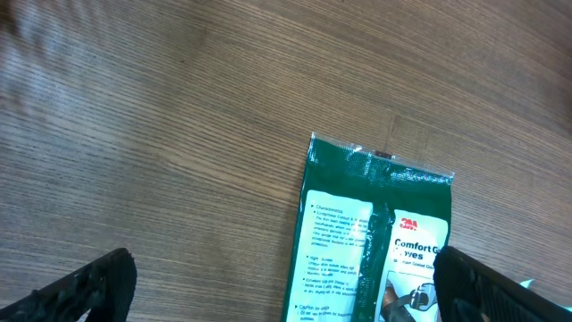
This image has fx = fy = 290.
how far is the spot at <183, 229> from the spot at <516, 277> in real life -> About 30.5 centimetres
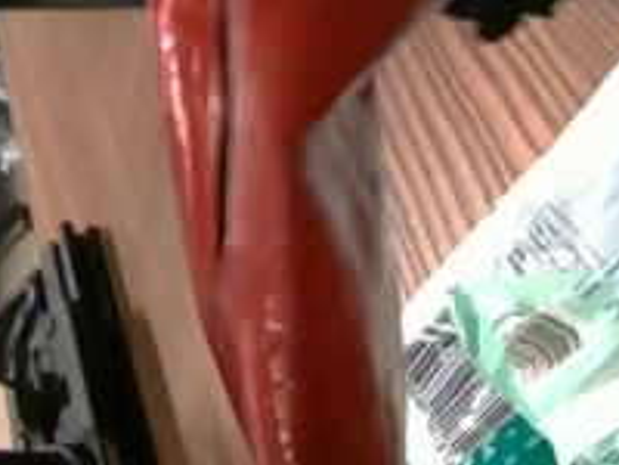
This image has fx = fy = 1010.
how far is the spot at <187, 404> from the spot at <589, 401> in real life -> About 23.0 centimetres
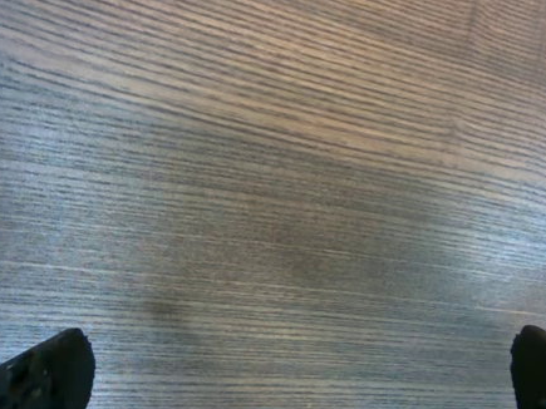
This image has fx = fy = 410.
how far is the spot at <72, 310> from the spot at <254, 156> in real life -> About 8.0 centimetres
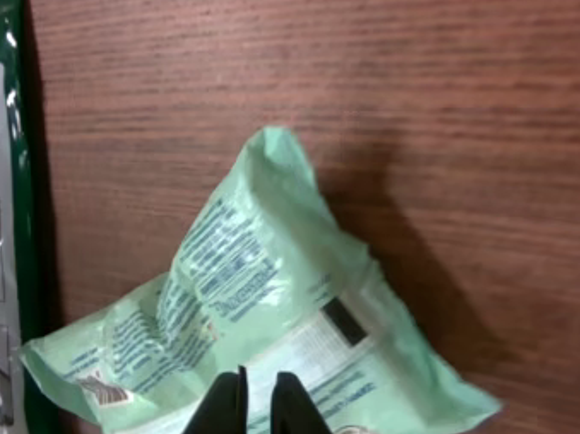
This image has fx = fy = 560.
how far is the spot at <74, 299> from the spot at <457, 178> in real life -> About 14.3 centimetres
